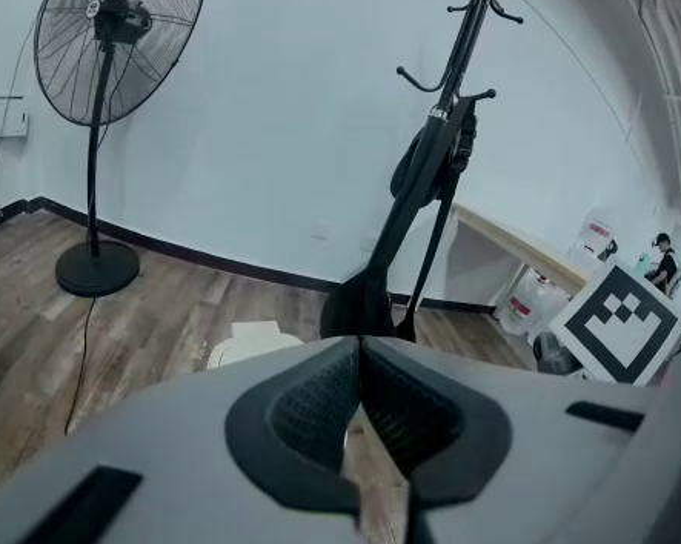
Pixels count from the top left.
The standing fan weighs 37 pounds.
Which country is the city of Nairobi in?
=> Kenya
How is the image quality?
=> The image is somewhat soft and has wide-angle distortion.
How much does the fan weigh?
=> 37 pounds
Answer this for the image: the spot @ (252, 340) closer to the camera than the spot at (397, 129)?
=> yes
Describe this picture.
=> A gripper with dark textured fingers is seen in a room with a wood-look floor, pale walls, a black standing fan, a coat rack with a strapped item hanging on it, and a black-and-white marker board on the right.
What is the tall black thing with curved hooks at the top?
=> It is a coat rack.
